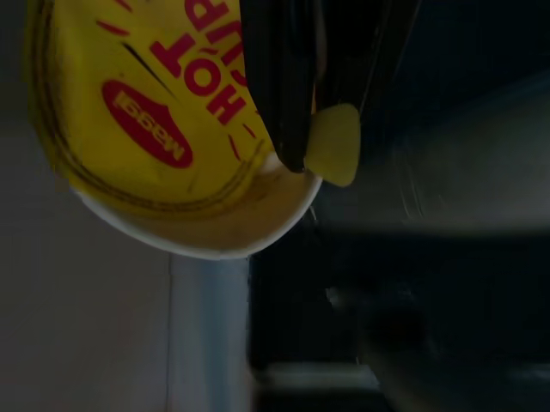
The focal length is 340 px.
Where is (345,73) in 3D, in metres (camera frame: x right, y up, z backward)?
(0.015, 0.029, -0.071)

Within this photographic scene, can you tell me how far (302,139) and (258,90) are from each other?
0.058ft

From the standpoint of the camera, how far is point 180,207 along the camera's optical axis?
0.120 meters

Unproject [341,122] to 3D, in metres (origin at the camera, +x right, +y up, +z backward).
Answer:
(0.015, 0.021, -0.079)

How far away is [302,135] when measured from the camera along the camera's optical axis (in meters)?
0.083

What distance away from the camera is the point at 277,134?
8.2cm

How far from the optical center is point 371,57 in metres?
0.069

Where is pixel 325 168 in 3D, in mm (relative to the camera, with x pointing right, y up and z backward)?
(13, 11, -89)

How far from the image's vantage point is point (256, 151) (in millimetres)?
130

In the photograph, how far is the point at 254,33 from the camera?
0.064 m

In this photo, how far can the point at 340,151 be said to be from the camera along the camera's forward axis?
84 millimetres

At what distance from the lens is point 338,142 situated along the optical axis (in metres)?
0.083

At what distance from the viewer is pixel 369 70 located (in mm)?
71
